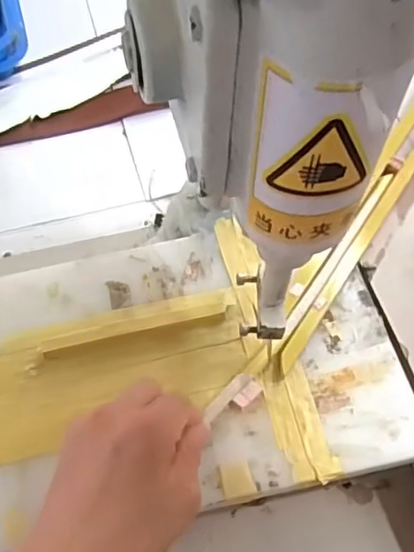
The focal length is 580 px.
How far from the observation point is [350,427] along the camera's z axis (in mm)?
374

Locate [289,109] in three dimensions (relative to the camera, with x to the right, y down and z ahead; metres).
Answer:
(0.028, -0.056, 0.212)

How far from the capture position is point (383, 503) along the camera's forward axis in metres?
0.41

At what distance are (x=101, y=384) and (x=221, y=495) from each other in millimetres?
110

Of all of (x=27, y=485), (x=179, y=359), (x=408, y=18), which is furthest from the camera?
(x=179, y=359)

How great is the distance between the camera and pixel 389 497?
1.343 ft

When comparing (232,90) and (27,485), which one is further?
(27,485)

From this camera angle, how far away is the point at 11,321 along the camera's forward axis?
1.333ft

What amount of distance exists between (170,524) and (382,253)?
10.17 inches

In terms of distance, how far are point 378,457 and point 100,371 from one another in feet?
0.63

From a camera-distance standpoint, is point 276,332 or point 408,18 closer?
point 408,18

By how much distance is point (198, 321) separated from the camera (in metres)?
0.41

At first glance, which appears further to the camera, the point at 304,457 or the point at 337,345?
the point at 337,345

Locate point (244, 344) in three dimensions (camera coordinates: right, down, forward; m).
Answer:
(0.025, 0.049, 0.401)

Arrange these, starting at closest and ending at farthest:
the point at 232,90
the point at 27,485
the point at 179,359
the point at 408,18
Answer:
the point at 408,18 → the point at 232,90 → the point at 27,485 → the point at 179,359

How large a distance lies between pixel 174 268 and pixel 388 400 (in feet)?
0.58

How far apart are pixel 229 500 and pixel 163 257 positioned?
184 mm

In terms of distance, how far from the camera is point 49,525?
27.3 cm

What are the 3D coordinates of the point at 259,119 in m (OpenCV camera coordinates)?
(0.019, -0.057, 0.226)

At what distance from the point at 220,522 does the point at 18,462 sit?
0.488 feet

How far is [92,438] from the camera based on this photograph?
11.43 inches

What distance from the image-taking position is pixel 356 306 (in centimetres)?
42.0

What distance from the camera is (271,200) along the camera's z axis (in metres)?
0.25
